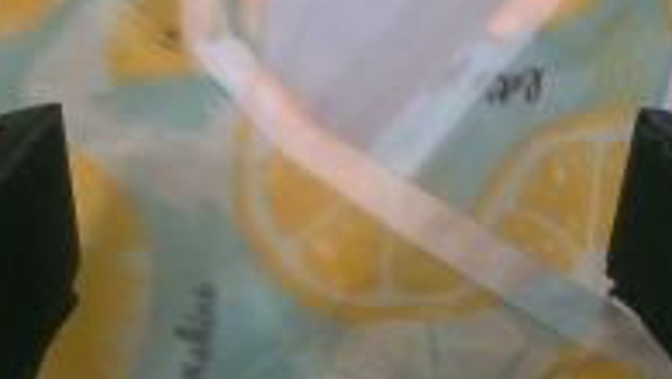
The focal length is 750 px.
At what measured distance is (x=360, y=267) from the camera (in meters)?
0.136

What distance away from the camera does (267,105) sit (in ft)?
0.466

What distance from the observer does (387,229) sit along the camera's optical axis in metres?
0.138

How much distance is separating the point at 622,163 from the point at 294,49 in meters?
0.070

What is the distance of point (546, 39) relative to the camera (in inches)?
6.17

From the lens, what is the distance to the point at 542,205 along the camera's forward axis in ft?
0.493

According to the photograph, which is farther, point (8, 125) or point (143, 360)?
point (143, 360)

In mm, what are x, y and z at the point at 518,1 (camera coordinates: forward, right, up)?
(159, 38, 39)

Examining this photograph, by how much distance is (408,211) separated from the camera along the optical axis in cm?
14.0

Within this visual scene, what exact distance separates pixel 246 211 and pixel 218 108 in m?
0.021

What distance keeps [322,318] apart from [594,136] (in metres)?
0.068

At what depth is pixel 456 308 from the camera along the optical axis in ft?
0.451

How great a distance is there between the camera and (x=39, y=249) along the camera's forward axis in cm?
9.5

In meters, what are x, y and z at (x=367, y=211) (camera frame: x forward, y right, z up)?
(0.138, 0.006, -0.004)

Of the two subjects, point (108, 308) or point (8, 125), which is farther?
point (108, 308)

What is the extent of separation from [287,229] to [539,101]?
0.192 ft

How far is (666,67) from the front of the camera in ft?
0.534

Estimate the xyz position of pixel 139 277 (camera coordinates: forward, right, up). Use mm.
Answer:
(135, -36, -16)

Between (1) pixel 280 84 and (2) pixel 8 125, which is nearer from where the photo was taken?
(2) pixel 8 125

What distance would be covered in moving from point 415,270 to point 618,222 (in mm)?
40
